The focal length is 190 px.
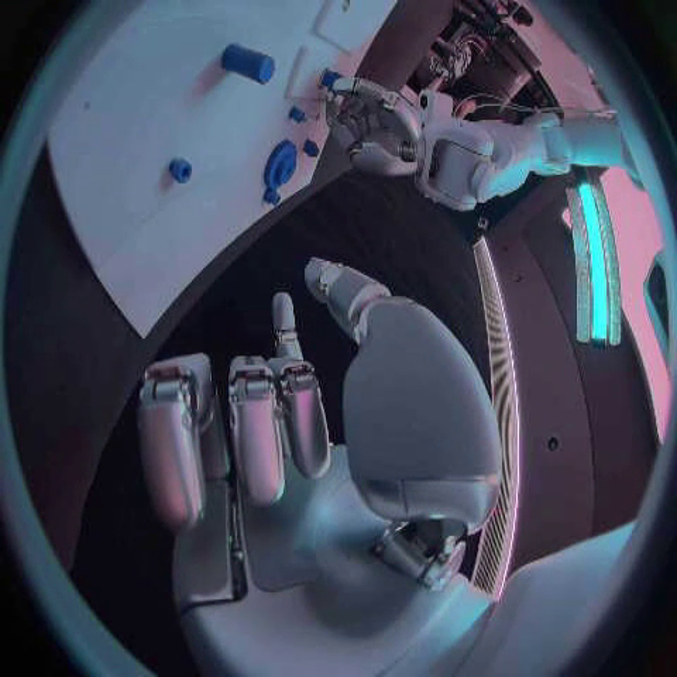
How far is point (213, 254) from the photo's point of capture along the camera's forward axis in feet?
0.705

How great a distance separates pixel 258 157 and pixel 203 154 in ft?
0.297

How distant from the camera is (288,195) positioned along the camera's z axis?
1.033 feet

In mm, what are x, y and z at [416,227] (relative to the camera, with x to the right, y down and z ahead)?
(692, -741, 1389)

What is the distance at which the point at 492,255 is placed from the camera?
1779mm

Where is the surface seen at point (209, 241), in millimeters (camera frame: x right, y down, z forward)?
(-151, -94, 190)

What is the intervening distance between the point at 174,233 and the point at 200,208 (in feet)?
0.112

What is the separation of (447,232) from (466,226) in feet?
2.322

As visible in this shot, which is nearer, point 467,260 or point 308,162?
point 308,162

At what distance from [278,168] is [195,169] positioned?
0.133m

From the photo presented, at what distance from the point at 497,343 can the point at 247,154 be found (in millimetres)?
1913

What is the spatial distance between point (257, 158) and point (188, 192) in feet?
0.321

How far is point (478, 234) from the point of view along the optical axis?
206.7cm

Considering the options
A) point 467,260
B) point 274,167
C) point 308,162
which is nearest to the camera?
point 274,167

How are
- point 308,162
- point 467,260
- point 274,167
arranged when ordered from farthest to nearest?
point 467,260
point 308,162
point 274,167

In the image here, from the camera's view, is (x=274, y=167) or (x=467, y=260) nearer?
(x=274, y=167)

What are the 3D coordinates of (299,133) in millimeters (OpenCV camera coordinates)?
(-49, -238, 210)

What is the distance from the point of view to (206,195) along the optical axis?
0.456ft

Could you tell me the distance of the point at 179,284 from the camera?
17.5cm

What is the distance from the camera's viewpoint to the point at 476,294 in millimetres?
1618

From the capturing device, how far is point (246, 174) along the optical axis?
6.91 inches

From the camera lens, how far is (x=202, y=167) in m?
0.111
